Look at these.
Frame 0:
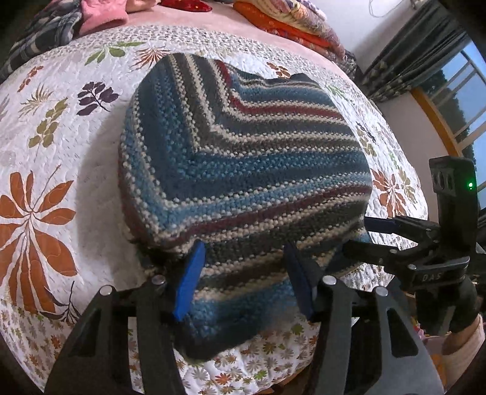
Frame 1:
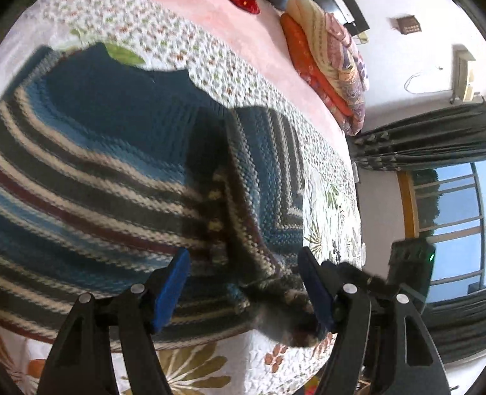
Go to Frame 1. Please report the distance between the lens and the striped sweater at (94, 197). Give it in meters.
0.114 m

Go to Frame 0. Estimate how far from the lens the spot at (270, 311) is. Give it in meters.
0.104 m

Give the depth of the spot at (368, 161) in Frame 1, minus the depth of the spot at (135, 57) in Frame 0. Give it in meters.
1.947 m

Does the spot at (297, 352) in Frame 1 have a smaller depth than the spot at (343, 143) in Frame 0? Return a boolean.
false

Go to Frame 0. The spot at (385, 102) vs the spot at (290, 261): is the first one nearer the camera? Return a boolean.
false

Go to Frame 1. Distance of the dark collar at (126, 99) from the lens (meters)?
0.146 m

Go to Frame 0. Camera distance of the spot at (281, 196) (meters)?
0.127 m

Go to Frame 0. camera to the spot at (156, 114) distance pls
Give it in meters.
0.098 m

